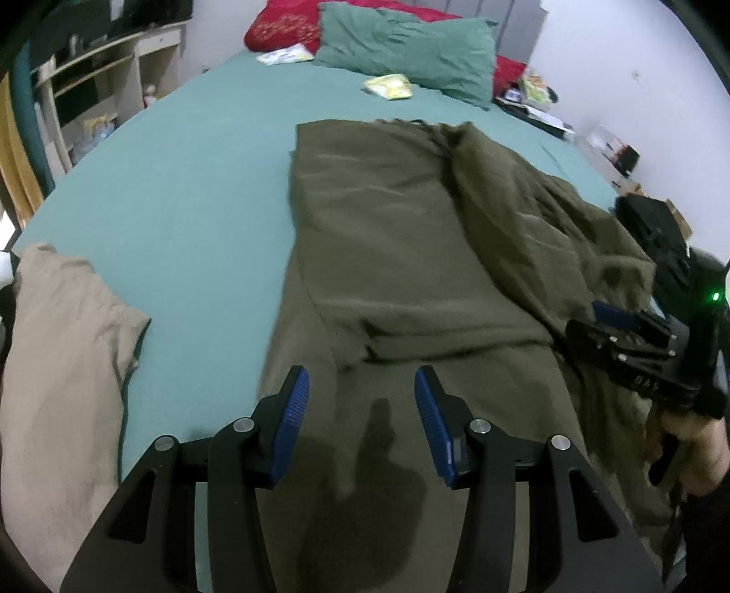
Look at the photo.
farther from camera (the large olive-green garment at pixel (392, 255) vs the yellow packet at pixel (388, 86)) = The yellow packet
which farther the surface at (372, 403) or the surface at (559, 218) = The surface at (559, 218)
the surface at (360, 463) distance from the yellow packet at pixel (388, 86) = 730 millimeters
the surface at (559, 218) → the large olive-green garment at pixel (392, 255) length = 216 millimeters
